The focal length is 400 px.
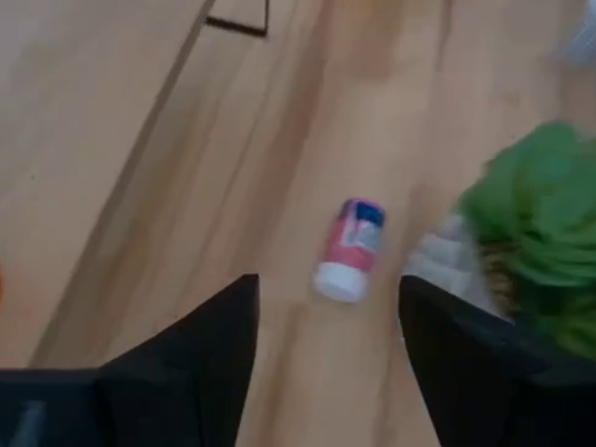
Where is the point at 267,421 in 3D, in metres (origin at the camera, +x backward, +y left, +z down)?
(-0.288, 0.022, 0.143)

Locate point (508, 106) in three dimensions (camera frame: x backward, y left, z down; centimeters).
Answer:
(-42.1, -22.2, -12.4)

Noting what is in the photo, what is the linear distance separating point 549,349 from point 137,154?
19.3 centimetres

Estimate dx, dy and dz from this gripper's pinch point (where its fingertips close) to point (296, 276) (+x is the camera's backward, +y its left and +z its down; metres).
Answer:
(-0.223, 0.012, 0.023)

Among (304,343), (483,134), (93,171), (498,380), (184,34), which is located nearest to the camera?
(498,380)

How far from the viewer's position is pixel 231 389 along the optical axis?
0.076 metres

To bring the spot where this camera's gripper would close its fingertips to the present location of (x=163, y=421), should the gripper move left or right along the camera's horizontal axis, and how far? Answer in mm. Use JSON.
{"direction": "left", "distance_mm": 26}

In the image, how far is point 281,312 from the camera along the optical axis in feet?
1.048

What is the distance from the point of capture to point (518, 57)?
1.476 ft

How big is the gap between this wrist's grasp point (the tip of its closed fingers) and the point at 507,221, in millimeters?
131

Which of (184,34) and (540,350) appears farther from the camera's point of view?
(184,34)

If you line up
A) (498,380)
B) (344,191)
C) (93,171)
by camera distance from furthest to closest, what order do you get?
(344,191) → (93,171) → (498,380)

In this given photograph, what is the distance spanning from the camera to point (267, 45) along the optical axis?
0.429 meters

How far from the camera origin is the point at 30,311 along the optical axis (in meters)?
0.164

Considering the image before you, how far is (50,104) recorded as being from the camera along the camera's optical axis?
204 mm

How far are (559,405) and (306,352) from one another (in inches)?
10.63

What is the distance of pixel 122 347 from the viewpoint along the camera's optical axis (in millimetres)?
300

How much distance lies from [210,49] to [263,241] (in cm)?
22.2

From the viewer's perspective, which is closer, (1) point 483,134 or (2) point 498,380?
(2) point 498,380

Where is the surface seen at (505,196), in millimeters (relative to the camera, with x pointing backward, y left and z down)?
(-204, -106, -14)

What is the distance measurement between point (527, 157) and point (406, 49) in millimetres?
281

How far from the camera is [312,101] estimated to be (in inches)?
15.91

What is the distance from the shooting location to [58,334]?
0.168 metres

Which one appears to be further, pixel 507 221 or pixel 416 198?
pixel 416 198

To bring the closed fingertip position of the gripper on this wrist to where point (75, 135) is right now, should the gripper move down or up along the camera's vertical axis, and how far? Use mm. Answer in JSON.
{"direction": "up", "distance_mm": 63}

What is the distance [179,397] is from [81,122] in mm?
191

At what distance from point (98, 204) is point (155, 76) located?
0.079 metres
